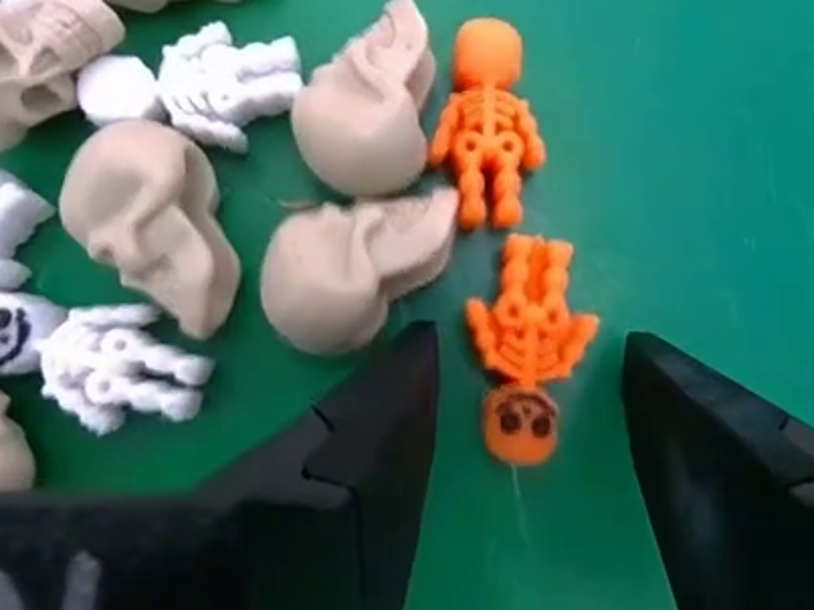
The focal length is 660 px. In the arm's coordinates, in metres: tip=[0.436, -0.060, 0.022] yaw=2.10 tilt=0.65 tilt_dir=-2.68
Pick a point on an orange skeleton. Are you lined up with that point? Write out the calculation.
Orange skeleton: at (534, 297)
Where the gripper would land, going straight down: (522, 359)
Error right in the image ≈ 0.000 m
Error up in the image ≈ 0.008 m
Image right, in the arm's axes = (cos(yaw), sin(yaw)) = (cos(2.10), sin(2.10)) = (-0.505, 0.863)
Image up, in the arm's axes = (-sin(yaw), cos(yaw)) = (-0.863, -0.505)
Move = error right · image right + error up · image up = 0.000 · (-0.505, 0.863) + 0.008 · (-0.863, -0.505) = (-0.007, -0.004) m
New position = tip + move = (0.436, -0.060) + (-0.007, -0.004) = (0.429, -0.064) m
Length of the move = √((-0.007)² + (-0.004)²) = 0.008 m
Lined up (within 0.02 m)? 0.008 < 0.02, so yes
